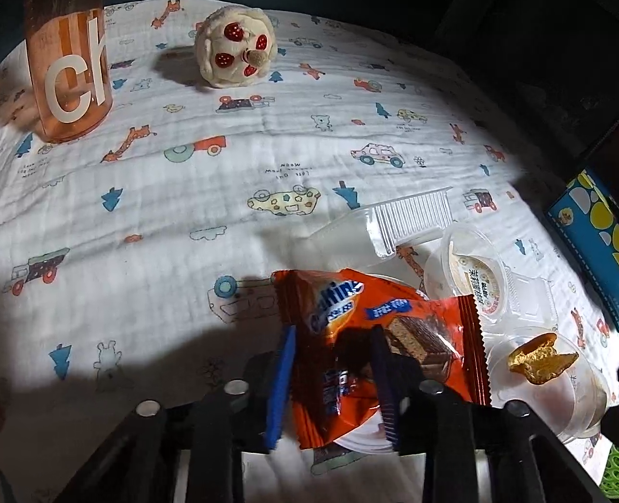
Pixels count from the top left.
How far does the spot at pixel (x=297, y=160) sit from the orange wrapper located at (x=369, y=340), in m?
Approximately 0.157 m.
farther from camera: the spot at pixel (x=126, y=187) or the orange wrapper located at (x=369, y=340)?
The spot at pixel (x=126, y=187).
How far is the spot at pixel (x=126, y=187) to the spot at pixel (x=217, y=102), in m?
Approximately 0.125 m.
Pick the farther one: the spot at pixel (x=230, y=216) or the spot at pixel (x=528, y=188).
The spot at pixel (x=528, y=188).
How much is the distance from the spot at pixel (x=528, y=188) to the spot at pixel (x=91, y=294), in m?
Approximately 0.484 m.
